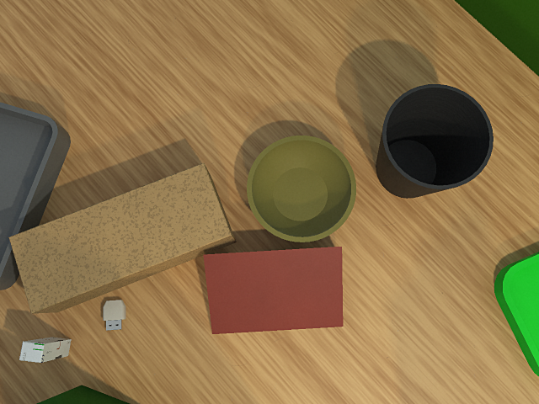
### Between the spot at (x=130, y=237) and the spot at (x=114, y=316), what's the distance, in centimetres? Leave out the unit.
8.5

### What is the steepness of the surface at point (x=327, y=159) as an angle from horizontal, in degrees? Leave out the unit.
56

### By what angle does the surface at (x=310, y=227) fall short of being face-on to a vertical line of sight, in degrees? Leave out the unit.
50

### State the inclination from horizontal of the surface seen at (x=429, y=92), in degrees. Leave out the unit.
82

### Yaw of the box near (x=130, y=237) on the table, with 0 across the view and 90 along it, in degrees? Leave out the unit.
21

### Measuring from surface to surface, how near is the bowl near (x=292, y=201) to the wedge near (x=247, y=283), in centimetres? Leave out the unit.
0.6

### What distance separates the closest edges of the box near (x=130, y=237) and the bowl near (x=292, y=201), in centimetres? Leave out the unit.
2.4

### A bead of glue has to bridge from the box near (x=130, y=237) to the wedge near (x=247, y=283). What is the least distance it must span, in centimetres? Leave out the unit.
0.5

